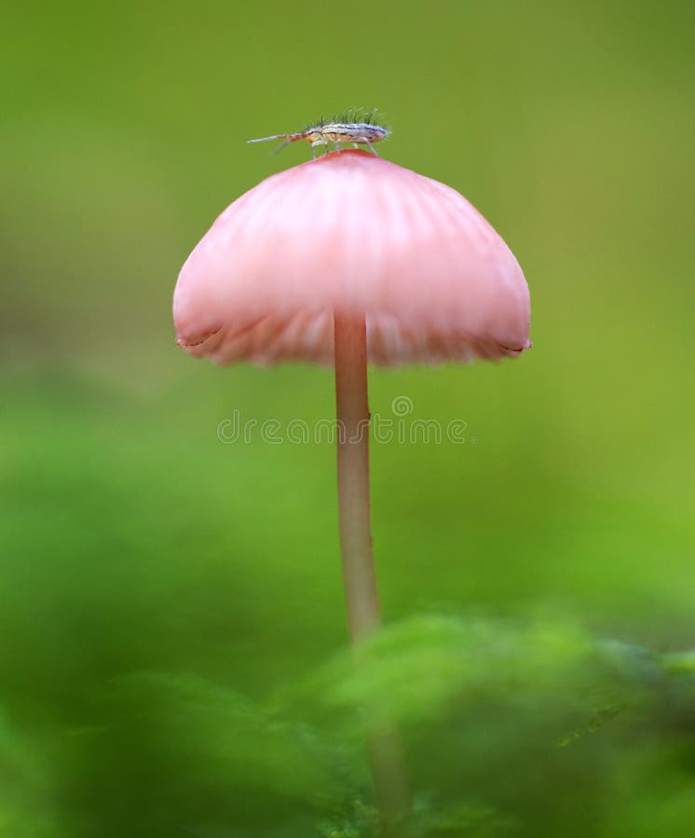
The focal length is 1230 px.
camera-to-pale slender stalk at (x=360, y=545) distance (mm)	47
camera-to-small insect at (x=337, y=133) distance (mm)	48
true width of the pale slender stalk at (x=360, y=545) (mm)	1
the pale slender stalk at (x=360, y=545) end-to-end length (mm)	20
